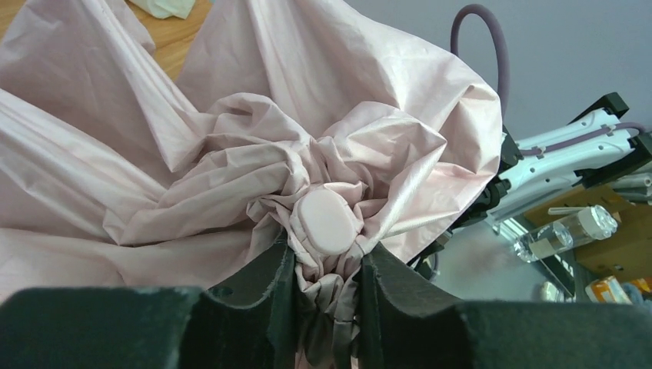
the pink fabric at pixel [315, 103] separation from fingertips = 60mm
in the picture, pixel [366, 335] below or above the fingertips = below
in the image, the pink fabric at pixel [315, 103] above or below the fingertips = above
